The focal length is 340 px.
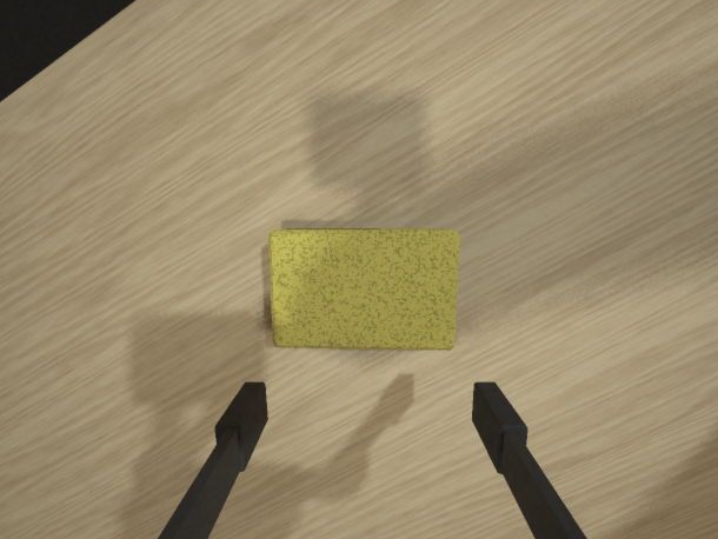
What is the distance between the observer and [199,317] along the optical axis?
217 mm

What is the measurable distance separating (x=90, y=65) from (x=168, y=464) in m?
0.259

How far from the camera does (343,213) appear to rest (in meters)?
0.204

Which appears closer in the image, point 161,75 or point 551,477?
point 161,75

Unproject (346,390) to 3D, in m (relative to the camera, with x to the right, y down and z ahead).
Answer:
(-0.008, 0.080, 0.221)

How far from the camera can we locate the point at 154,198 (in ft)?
0.680

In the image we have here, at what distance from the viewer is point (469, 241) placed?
0.204 meters

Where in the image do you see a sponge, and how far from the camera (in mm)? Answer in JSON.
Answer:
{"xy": [364, 287], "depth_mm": 176}

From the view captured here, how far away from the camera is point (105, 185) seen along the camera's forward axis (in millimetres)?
207

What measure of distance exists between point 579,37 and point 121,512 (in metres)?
0.424

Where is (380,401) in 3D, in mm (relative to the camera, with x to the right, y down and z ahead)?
(14, 87, 221)

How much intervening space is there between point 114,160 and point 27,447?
0.214 meters

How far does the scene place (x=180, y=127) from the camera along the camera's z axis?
7.90 inches

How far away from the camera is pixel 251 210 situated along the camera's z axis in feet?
0.676

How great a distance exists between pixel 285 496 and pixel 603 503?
0.216 metres

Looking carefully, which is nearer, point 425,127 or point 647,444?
point 425,127

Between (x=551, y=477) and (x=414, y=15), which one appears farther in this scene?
(x=551, y=477)

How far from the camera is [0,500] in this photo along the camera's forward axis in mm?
244
